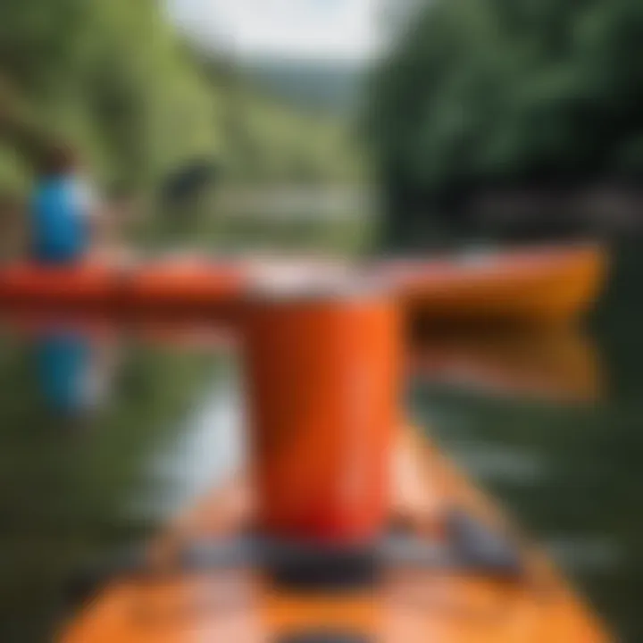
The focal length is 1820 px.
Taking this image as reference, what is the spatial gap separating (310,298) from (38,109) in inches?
411

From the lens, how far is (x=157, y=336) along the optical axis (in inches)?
223

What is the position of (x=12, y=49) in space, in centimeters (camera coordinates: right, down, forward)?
(-205, -180, 1206)

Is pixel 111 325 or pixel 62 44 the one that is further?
pixel 62 44

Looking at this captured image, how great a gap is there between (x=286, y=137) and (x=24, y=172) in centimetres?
435

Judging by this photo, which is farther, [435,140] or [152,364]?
[435,140]

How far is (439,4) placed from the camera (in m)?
17.2

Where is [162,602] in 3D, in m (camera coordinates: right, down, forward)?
(-0.15, 0.26, 1.69)

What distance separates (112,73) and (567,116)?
4.40m

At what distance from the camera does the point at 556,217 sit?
50.4 ft

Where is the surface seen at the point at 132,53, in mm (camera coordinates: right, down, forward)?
(-1277, -1815, 12297)

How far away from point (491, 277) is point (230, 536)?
3770mm

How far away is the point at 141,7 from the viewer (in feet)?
42.1

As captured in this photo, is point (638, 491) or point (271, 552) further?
point (638, 491)

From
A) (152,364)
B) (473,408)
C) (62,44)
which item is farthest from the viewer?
(62,44)

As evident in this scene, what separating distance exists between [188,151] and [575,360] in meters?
6.44

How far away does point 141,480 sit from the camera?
10.6 ft

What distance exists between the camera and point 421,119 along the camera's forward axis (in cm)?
1700

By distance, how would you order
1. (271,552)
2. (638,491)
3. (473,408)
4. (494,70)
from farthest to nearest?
1. (494,70)
2. (473,408)
3. (638,491)
4. (271,552)

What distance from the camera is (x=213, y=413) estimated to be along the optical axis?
13.5 ft

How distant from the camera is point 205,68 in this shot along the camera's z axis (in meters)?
13.2

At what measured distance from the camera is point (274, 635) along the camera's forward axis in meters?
1.58

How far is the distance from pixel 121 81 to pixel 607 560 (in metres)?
9.53
